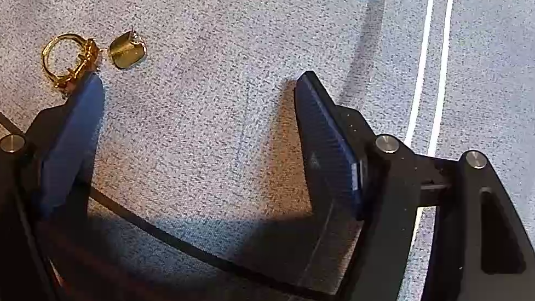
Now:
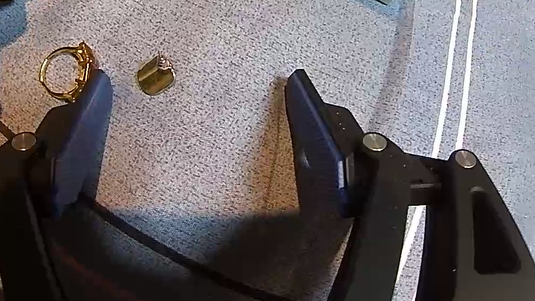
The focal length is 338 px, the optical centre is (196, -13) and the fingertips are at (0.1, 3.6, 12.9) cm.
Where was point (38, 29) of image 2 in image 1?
[20, 12]
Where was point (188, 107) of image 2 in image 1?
[158, 80]
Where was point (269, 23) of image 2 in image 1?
[237, 0]
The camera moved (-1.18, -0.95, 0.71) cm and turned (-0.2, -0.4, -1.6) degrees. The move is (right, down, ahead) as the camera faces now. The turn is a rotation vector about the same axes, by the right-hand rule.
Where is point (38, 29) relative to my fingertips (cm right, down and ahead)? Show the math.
In image 1: (20, 12)
Lens distortion: too large to triangulate
Depth ~ 13.0 cm
Right of the camera ~ -6.7 cm
Down from the camera ~ 1.8 cm
Offset = (right, down, depth) - fingertips = (-6.7, 1.8, 13.0) - (0.1, 3.6, 12.9) = (-6.8, -1.8, 0.1) cm
Between the fingers? no
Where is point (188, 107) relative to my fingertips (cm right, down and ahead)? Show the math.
In image 1: (158, 80)
Lens distortion: too large to triangulate
Depth ~ 11.5 cm
Right of the camera ~ -0.3 cm
Down from the camera ~ 4.3 cm
Offset = (right, down, depth) - fingertips = (-0.3, 4.3, 11.5) - (0.1, 3.6, 12.9) = (-0.4, 0.7, -1.4) cm
Between the fingers? yes
